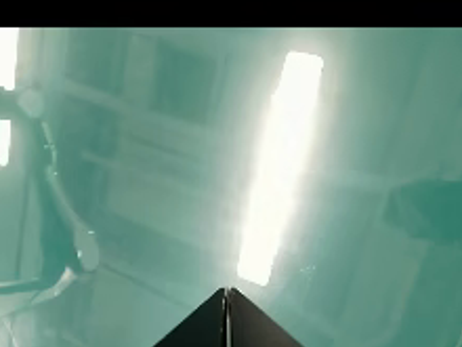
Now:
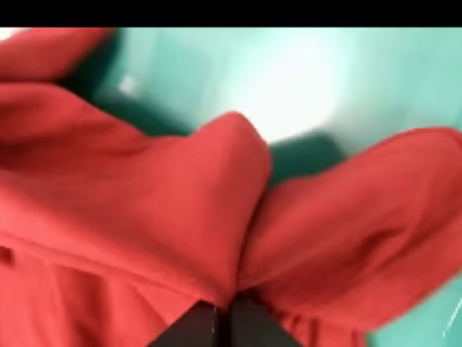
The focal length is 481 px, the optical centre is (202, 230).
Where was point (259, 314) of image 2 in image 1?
on the gripper
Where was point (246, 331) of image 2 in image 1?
on the gripper
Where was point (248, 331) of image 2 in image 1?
on the gripper
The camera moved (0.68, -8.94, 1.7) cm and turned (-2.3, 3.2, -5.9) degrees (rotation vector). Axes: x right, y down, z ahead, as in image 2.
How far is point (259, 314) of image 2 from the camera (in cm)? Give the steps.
Match in image 1: it moves with the camera, so can't triangulate
Depth ≈ 14.4 cm
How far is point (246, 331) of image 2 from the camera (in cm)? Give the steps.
Match in image 1: it moves with the camera, so can't triangulate
Depth ≈ 13.1 cm
